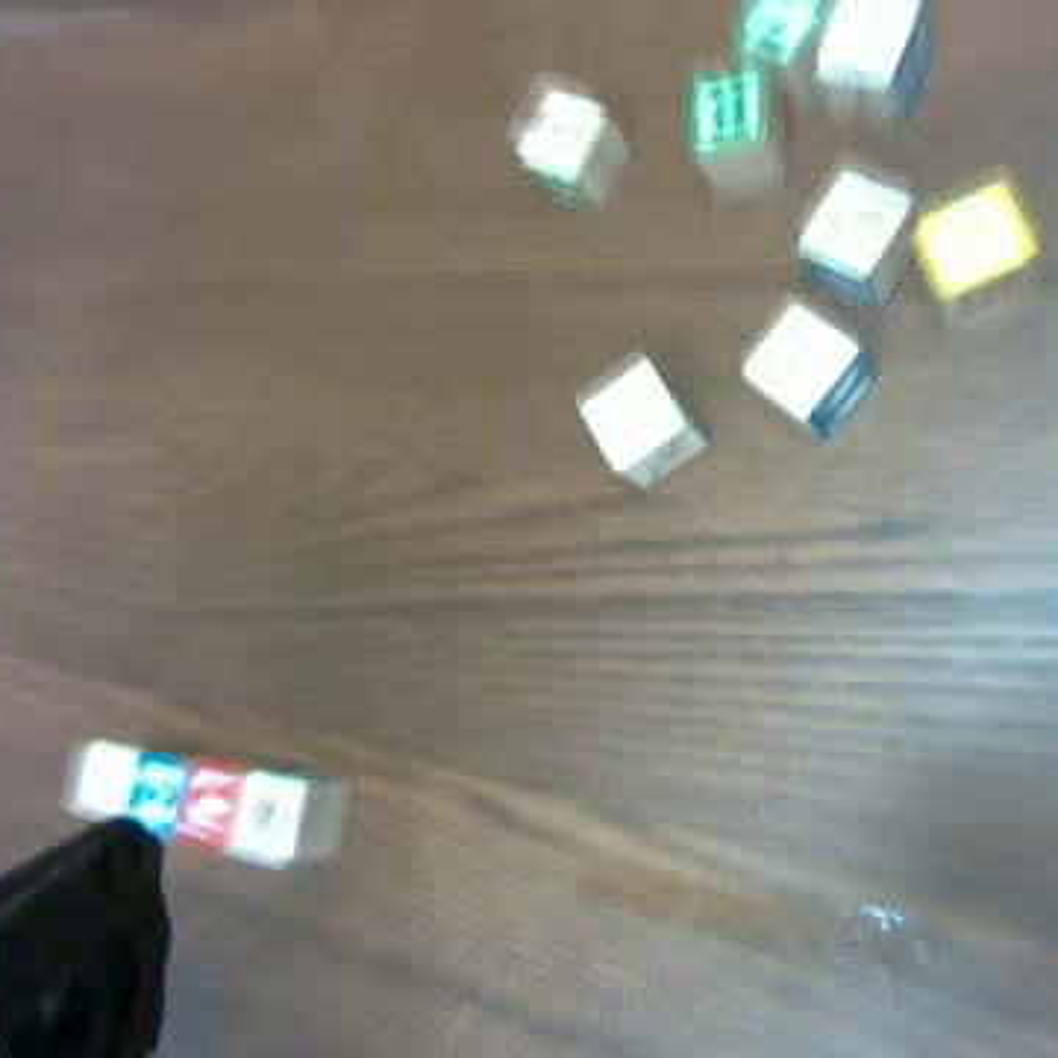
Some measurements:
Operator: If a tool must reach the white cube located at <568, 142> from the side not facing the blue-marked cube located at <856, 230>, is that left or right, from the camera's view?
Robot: Left.
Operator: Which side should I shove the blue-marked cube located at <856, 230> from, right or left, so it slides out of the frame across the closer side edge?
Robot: Left.
